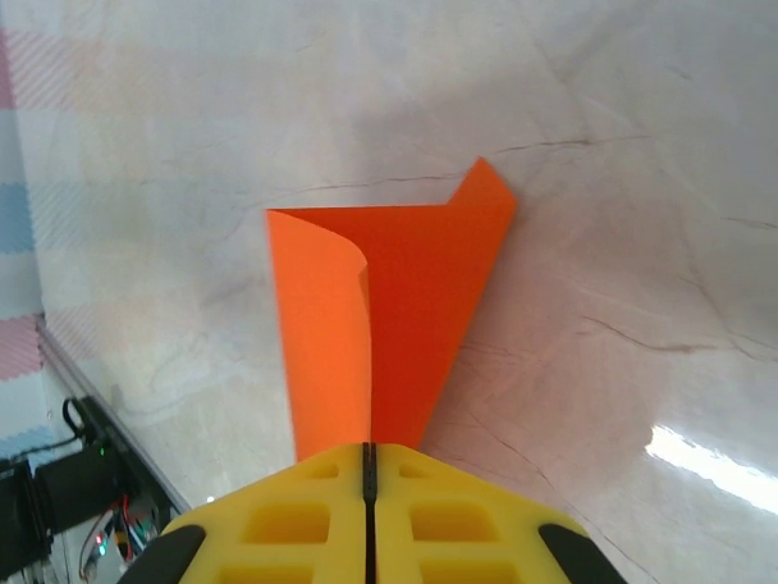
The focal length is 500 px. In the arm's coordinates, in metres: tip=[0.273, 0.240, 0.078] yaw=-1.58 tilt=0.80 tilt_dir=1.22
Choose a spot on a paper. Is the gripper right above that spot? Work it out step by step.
Paper: at (399, 278)
Going straight down, the gripper lands at: (544, 364)
Offset right in the image ≈ -0.024 m
Offset up in the image ≈ 0.027 m
Image right, in the arm's axes = (cos(yaw), sin(yaw)) = (cos(-1.58), sin(-1.58)) = (-0.009, -1.000)
Image up, in the arm's axes = (-sin(yaw), cos(yaw)) = (1.000, -0.009)
Move = offset right × image right + offset up × image up = -0.024 × (-0.009, -1.000) + 0.027 × (1.000, -0.009) = (0.027, 0.024) m
New position = tip + move = (0.273, 0.240) + (0.027, 0.024) = (0.300, 0.264) m
Length of the move = √(0.027² + 0.024²) = 0.036 m
Lined up (within 0.02 m)? 0.036 ≥ 0.02, so no
